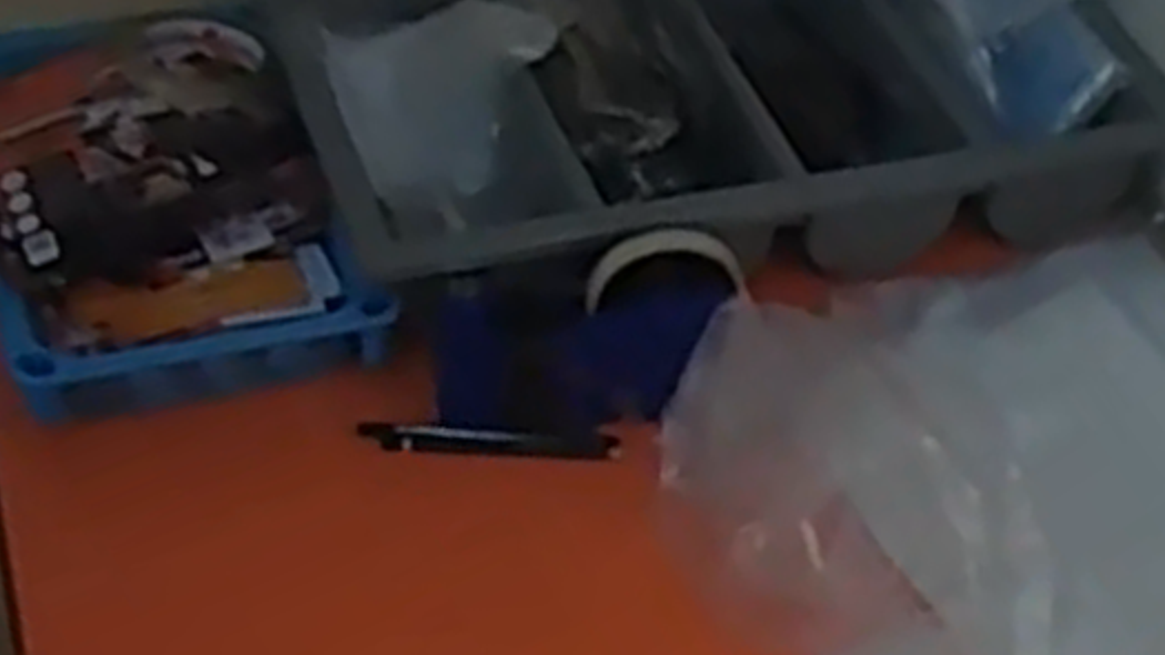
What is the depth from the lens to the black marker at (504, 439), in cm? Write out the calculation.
Edge pixels: (359, 434), (618, 447)
Actual size parallel to the image plane ≈ 13.9 cm
Apparent size = √((618 − 359)² + (447 − 434)²) = 259 px
Focal length ≈ 1780 px
Distance = focal length × actual size ÷ apparent size = 1780 × 13.9 ÷ 259 = 95.5 cm
